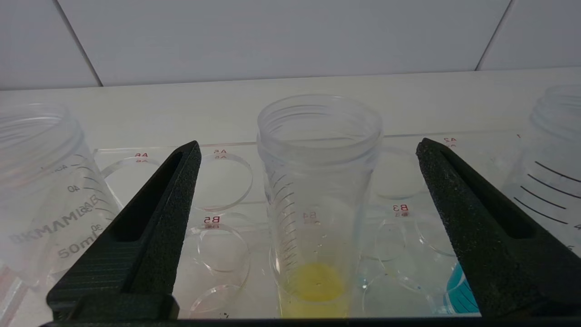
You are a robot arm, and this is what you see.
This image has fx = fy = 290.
closest between point (233, 188) and point (22, 82): point (233, 188)
point (115, 87) distance from viewpoint (centimeters): 46
distance from camera to point (553, 33) (centimeters): 43
real distance point (115, 87) to point (137, 114) (centimeters): 9
point (475, 118) camera distance (centimeters): 40
point (78, 14) range from camera (centimeters): 39
